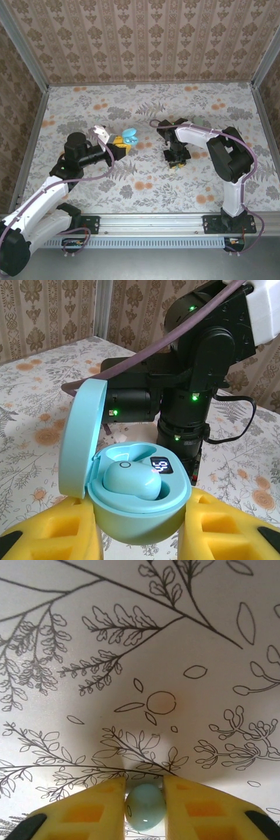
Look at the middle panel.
The estimated distance from the spot at pixel x=182, y=501 to the charging case near x=139, y=516 is 1.6 cm.
The estimated distance from the spot at pixel x=200, y=368 to the spot at pixel x=105, y=412 is 10.3 cm.
The estimated distance from the spot at pixel x=193, y=332 to the spot at pixel x=201, y=456 is 30.8 cm.
